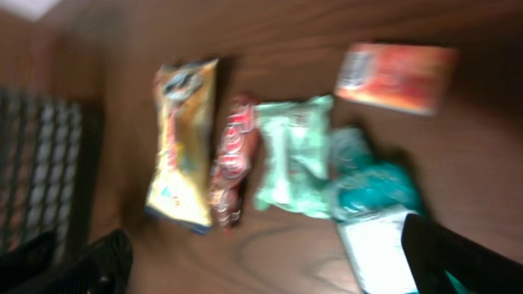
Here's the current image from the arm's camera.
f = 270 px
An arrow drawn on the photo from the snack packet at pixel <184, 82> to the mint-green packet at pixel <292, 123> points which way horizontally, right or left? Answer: Right.
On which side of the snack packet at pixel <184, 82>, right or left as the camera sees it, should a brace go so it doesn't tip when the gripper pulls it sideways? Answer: Right.
